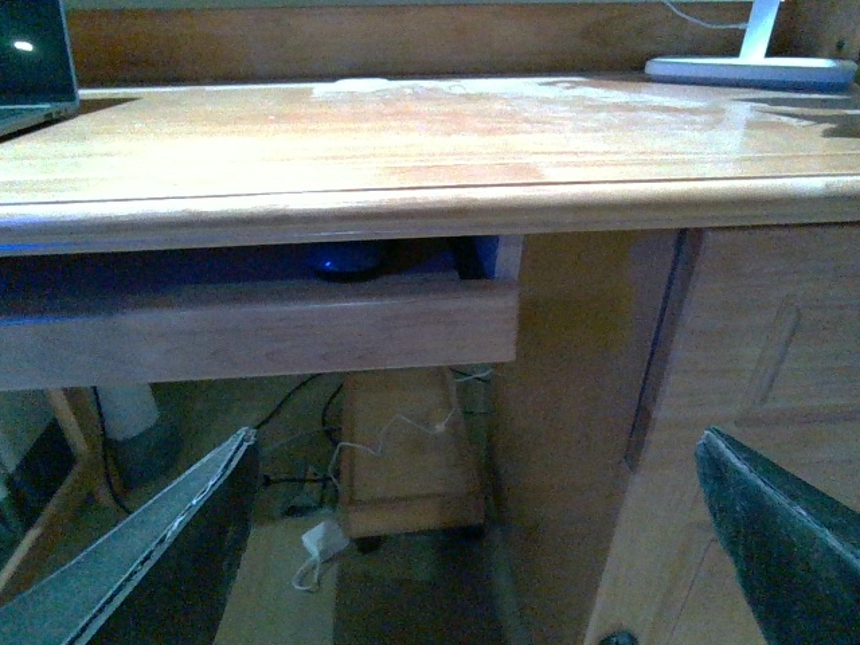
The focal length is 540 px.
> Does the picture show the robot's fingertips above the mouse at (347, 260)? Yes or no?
no
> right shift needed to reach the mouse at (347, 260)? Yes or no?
no
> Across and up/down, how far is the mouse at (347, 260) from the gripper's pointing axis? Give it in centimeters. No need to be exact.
5 centimeters to the left / 4 centimeters down
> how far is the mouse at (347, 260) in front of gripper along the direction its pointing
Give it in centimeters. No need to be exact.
approx. 20 centimeters
